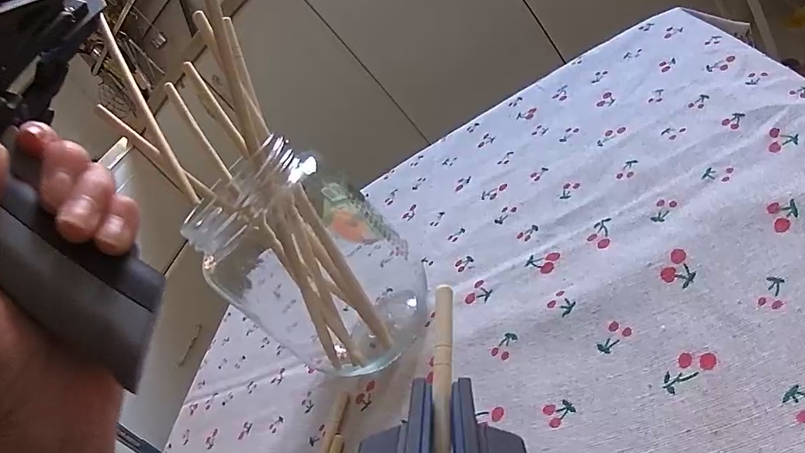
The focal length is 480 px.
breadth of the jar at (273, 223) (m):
0.080
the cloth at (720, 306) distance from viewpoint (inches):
5.5
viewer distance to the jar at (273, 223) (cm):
19.2
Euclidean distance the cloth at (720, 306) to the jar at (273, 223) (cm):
17.6
